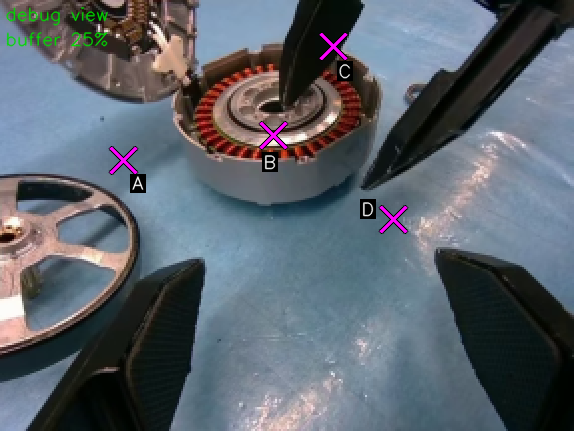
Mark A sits 0.18 metres from the camera.
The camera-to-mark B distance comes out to 0.15 metres.
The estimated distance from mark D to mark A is 0.14 metres.
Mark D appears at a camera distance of 0.16 metres.
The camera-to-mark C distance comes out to 0.15 metres.
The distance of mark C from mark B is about 0.05 metres.
